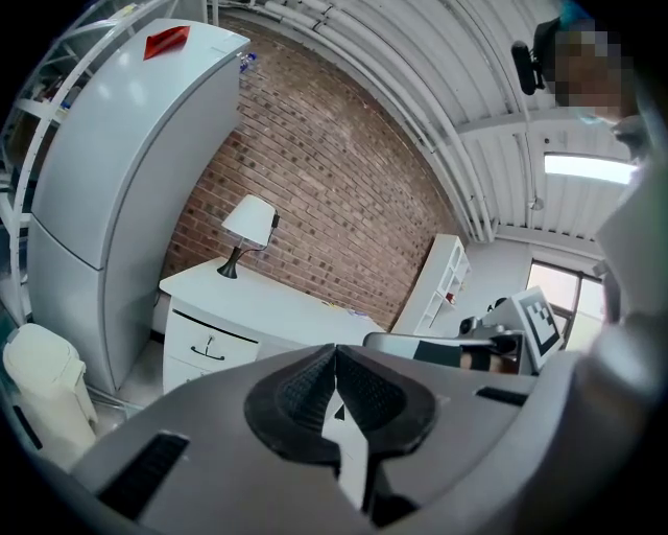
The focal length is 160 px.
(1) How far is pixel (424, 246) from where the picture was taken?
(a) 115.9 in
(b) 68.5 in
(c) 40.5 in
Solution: (b) 68.5 in
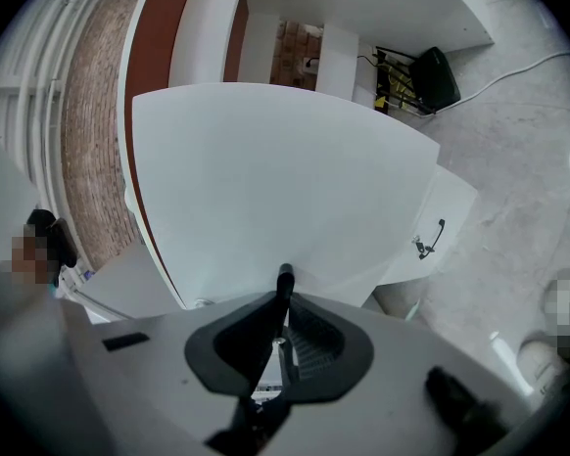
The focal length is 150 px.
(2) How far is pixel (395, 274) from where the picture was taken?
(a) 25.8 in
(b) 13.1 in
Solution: (b) 13.1 in
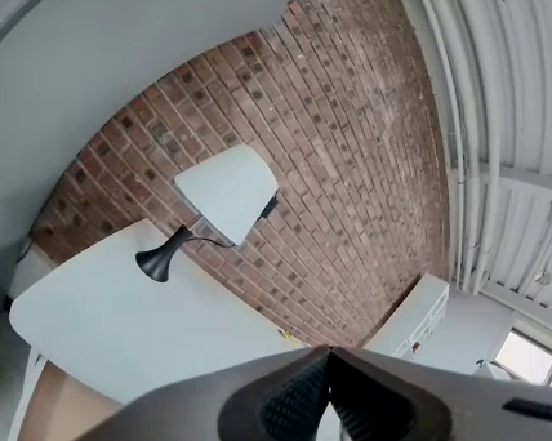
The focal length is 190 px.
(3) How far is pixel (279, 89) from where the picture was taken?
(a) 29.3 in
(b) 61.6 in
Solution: (a) 29.3 in
